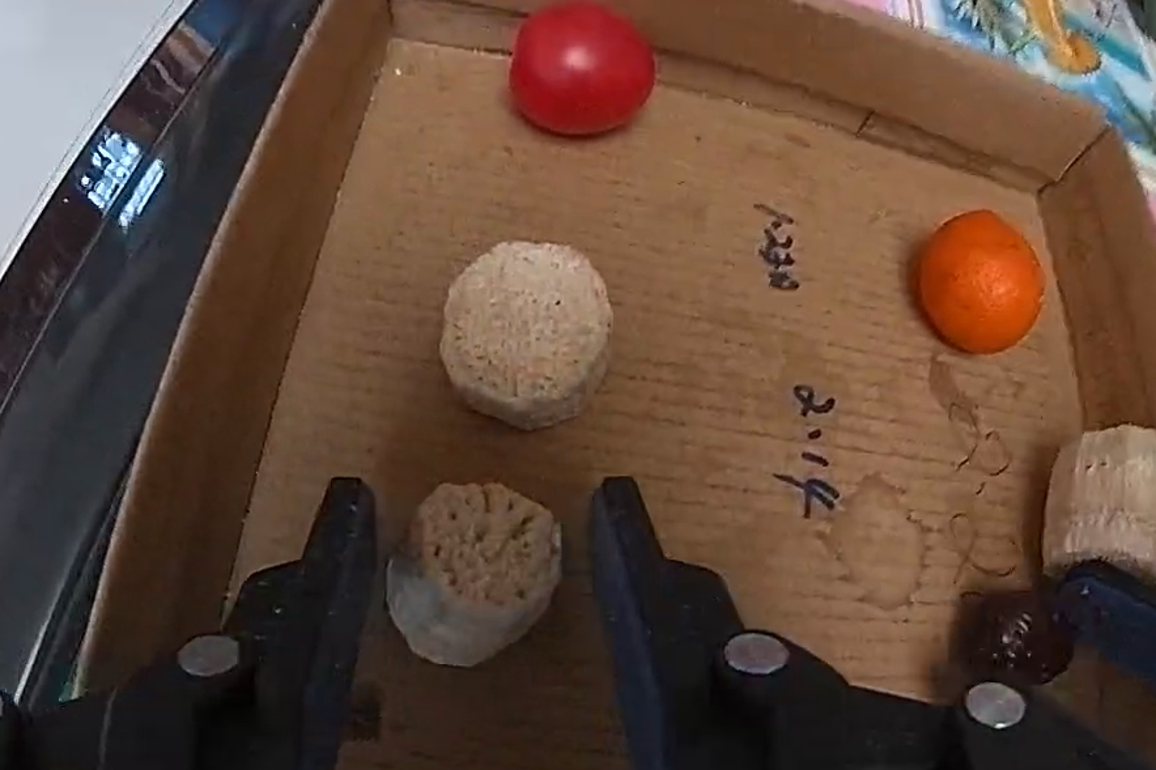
- Measuring how far the red tomato @ [581, 67] is from the dark date, with the tape's end hooked on the red tomato @ [581, 67], which way does the tape run across the photo: right or left?
- right
- If the dark date were shoved to the right across the picture, would it head toward the middle or the edge?
- the edge
- In a top-to-bottom list of what's in the photo, would the red tomato @ [581, 67] be placed after the dark date?
- no
